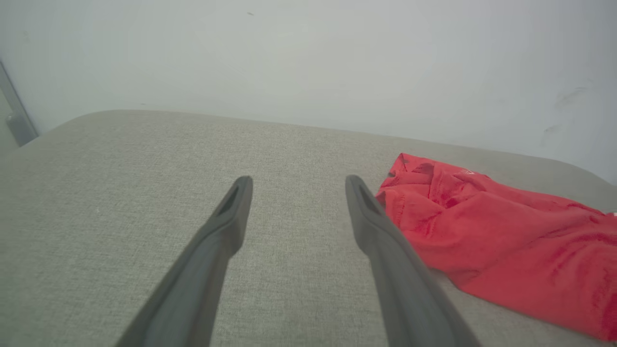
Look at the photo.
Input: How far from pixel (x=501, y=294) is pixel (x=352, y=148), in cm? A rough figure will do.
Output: ~26cm
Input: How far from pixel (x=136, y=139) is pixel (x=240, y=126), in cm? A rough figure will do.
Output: ~16cm
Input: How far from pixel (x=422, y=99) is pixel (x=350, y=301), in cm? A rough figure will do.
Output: ~56cm
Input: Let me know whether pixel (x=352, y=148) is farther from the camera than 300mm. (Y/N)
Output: Y
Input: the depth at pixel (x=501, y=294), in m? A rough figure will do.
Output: Maybe 0.20m.
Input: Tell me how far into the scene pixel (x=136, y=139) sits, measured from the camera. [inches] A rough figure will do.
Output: Roughly 13in.
